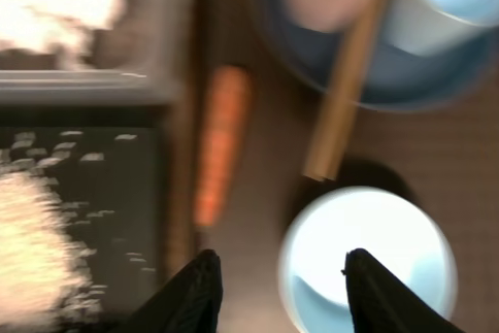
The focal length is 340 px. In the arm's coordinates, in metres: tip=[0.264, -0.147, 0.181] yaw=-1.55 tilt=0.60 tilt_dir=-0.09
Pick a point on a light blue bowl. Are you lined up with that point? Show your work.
Light blue bowl: pixel (359, 218)
Where the gripper would land if lowered vertically: (262, 218)
Offset right in the picture ~ 0.077 m
Offset up in the picture ~ 0.002 m
Picture right, in the arm's axes = (cos(yaw), sin(yaw)) = (cos(-1.55), sin(-1.55)) = (0.021, -1.000)
Picture up, in the arm's axes = (-sin(yaw), cos(yaw)) = (1.000, 0.021)
Move = offset right * picture right + offset up * picture up = 0.077 * (0.021, -1.000) + 0.002 * (1.000, 0.021) = (0.004, -0.077) m
New position = tip + move = (0.264, -0.147) + (0.004, -0.077) = (0.268, -0.224) m
Length of the move = sqrt(0.004**2 + (-0.077)**2) = 0.077 m
Lined up (within 0.02 m)? 0.077 >= 0.02, so no
